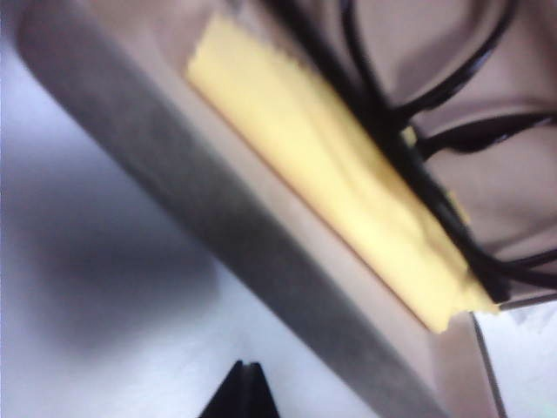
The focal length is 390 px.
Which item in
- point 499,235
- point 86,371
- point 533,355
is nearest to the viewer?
point 86,371

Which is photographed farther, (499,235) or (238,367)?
(499,235)

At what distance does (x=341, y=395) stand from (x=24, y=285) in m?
0.111

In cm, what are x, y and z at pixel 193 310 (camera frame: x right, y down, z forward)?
(-2.9, 3.1, 12.2)

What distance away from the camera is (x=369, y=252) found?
122 millimetres

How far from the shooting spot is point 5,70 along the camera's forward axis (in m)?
0.098

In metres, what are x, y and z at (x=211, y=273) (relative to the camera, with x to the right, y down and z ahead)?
(-0.023, 0.020, 0.123)

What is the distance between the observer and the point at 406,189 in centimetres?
12.4

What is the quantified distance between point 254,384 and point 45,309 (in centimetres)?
6.3

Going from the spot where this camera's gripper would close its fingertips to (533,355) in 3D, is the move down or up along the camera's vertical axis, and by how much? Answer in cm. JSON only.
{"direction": "down", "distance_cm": 3.1}

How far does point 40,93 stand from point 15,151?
16 mm

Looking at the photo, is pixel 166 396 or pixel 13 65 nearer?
pixel 13 65

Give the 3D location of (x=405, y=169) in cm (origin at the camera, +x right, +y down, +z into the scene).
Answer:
(3.7, -1.3, 12.2)

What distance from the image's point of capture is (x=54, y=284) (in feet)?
0.351

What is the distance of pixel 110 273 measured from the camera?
0.368ft

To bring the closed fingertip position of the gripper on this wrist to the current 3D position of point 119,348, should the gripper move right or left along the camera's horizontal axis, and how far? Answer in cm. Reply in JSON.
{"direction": "left", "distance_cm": 3.9}

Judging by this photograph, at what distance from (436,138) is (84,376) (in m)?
0.129

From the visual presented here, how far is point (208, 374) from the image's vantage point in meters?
0.127

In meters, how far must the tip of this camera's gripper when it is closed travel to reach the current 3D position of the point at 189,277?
0.037

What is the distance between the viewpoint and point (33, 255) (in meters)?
0.104

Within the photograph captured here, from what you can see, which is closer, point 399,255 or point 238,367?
point 238,367

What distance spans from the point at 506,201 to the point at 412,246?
40mm

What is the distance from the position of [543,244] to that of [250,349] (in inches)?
4.22

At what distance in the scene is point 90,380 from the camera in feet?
0.371

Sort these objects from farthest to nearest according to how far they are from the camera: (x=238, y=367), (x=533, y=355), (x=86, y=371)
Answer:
(x=533, y=355) > (x=86, y=371) > (x=238, y=367)

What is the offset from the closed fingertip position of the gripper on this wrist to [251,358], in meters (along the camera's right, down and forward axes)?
(-0.002, 0.011, 0.037)

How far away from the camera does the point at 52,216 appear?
0.345 feet
